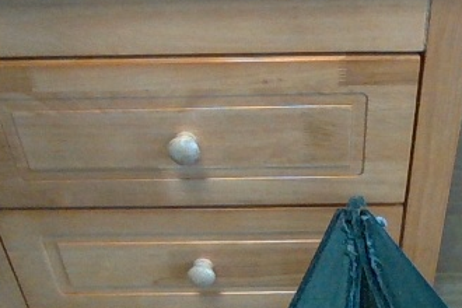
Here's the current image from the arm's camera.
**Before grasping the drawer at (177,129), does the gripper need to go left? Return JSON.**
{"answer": true}

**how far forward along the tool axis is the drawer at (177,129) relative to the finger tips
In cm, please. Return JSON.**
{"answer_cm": 30.1}

